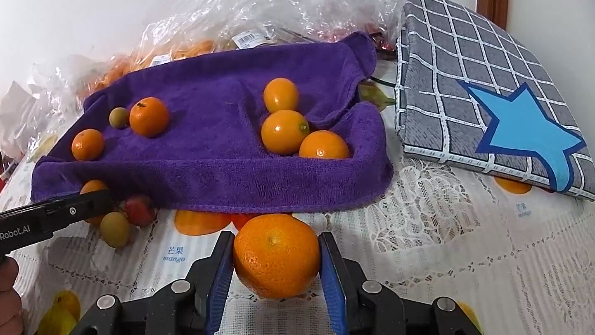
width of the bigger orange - 3.6 cm
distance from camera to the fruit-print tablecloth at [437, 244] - 12.3 cm
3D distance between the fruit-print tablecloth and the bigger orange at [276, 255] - 9.7 cm
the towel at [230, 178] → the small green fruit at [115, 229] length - 9.2 cm
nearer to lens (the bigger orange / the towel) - the bigger orange
